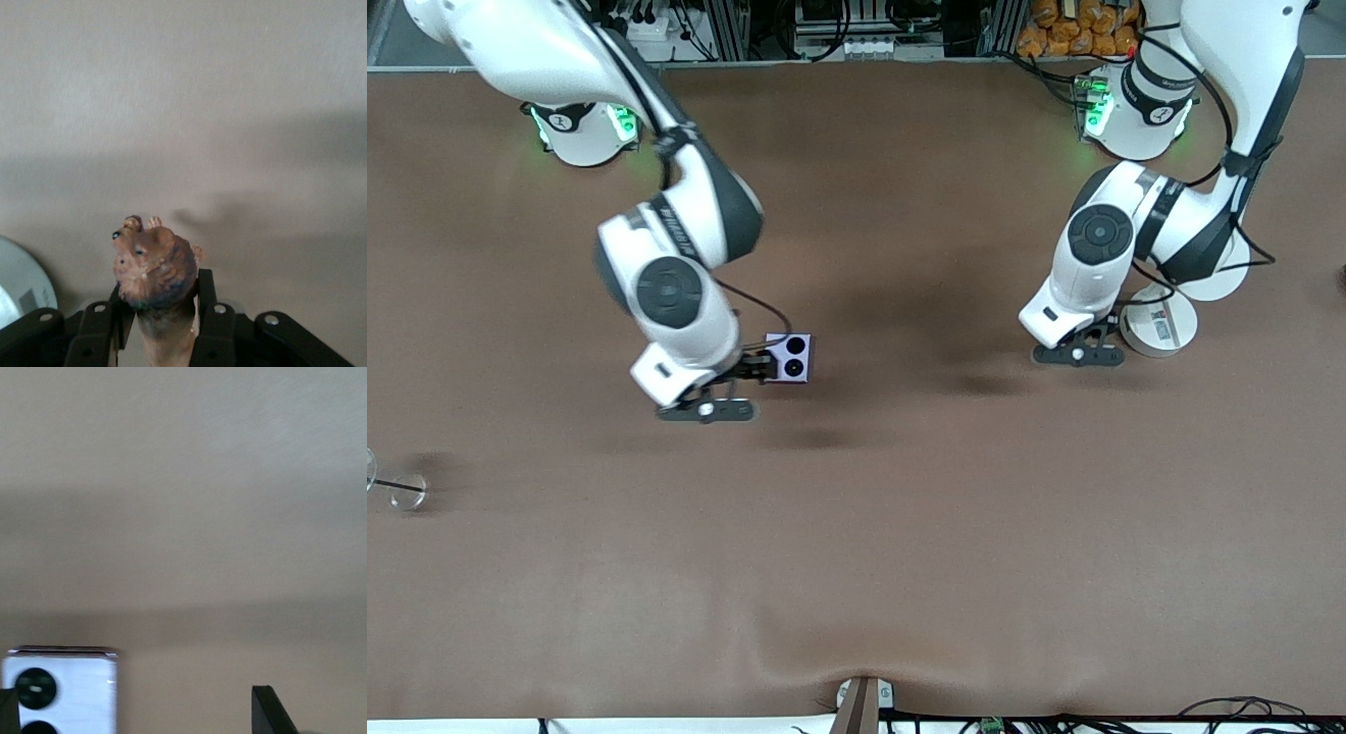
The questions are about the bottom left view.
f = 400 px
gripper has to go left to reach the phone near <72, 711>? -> yes
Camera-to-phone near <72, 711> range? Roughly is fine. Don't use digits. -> twenty-six centimetres
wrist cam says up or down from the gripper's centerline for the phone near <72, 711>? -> down
